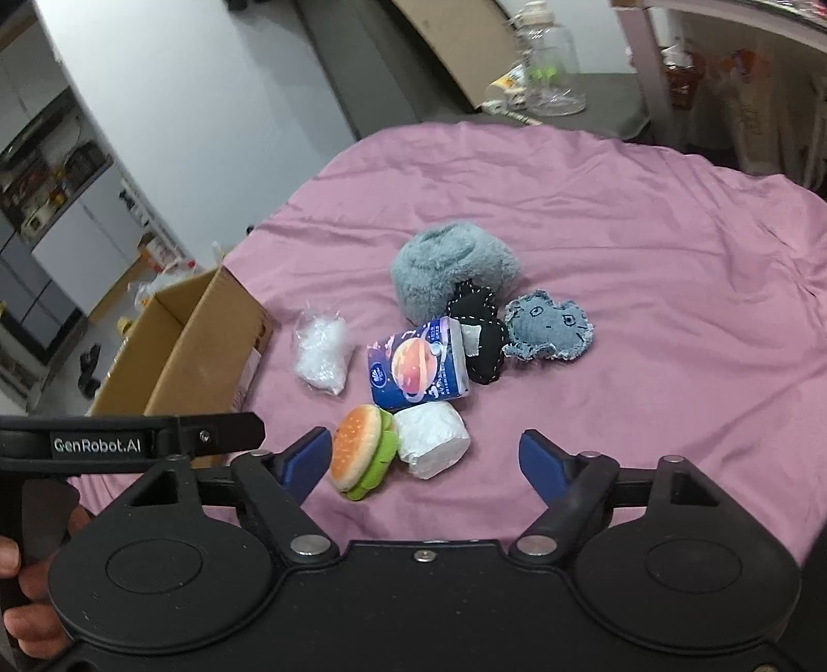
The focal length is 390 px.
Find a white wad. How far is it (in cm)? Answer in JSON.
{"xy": [432, 445], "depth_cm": 22.2}
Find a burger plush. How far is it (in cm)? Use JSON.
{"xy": [365, 453], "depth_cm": 22.3}
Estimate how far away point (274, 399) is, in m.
0.340
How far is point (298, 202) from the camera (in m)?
0.608
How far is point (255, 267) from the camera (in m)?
0.518
